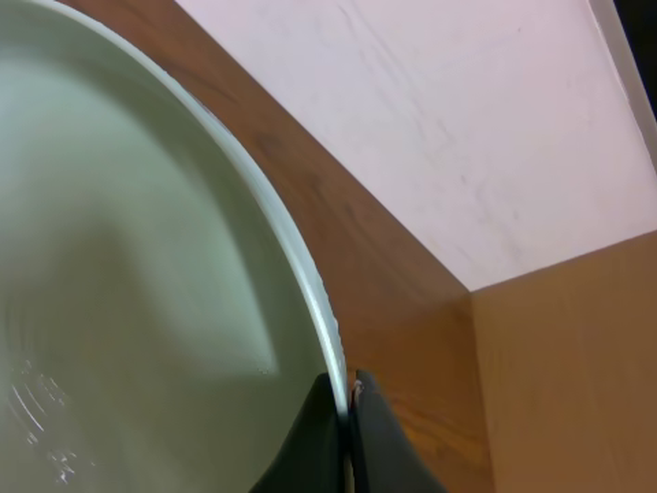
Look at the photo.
Q: Now find how far the mint-white plate at [62, 247] is from the surface at [278, 30]. Answer in m.
A: 0.450
Q: depth of the surface at [581, 212] relative to the surface at [204, 247], how much more
Answer in m.
A: 0.590
Q: How far back is the surface at [575, 414] relative to the mint-white plate at [62, 247], as seen by the camera, in m?
A: 0.532
Q: What is the depth value of the surface at [615, 343], in m?
A: 0.689
Q: Tell me how far into the scene the surface at [278, 30] sits, measured from the camera. Answer in m.
A: 0.514
Q: Any idea how far the surface at [368, 25] is from the surface at [581, 212], in m?
A: 0.462
Q: Report the depth value at the surface at [368, 25]. Answer in m.
A: 0.502
Q: how far the surface at [204, 247] from the surface at [575, 414]
Answer in m.
A: 0.735
